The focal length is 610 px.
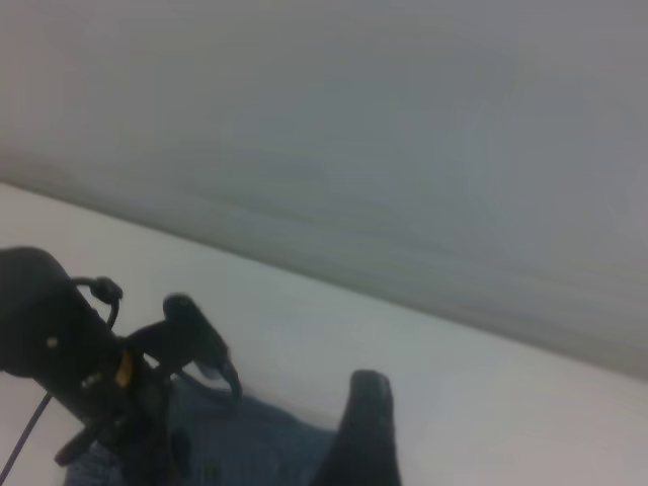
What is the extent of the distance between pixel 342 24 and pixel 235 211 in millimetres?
350

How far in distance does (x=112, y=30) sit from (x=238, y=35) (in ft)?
0.533

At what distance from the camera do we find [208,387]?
70.2cm

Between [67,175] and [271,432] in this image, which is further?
[67,175]

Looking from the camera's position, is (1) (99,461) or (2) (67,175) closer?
(1) (99,461)

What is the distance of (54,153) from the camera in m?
0.921

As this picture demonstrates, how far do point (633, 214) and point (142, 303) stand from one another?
59.4 centimetres

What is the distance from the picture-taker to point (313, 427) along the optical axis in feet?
2.245

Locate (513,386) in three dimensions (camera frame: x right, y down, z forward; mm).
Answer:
(227, 161, 724)

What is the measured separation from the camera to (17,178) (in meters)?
1.021

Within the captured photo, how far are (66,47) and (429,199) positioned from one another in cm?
47.3

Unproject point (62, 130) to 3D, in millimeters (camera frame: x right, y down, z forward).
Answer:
(-359, -166, 869)

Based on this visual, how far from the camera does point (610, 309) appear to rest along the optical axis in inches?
29.52

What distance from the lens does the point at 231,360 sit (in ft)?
2.496

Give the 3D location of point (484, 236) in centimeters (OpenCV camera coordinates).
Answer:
(19.7, -1.5, 73.5)

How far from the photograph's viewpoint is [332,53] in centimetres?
61.9

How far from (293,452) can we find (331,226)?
0.995ft

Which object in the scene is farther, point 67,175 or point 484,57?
point 67,175

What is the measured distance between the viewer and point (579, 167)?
0.615 m

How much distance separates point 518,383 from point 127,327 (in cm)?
48.9

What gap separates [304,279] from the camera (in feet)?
2.714
